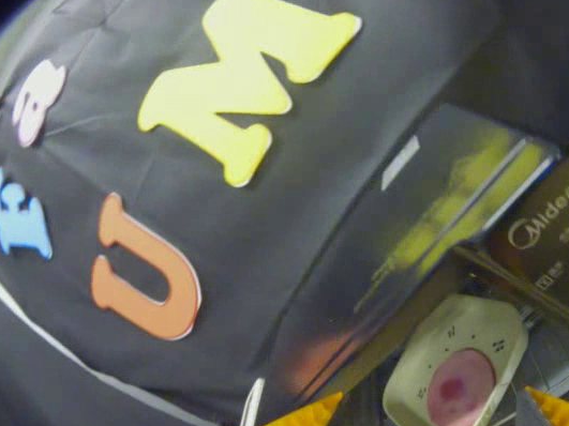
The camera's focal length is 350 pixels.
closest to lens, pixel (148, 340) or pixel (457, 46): Pixel (457, 46)
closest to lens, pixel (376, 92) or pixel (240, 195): Pixel (376, 92)
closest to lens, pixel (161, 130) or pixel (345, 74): Pixel (345, 74)
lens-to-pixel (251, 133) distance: 52.6cm
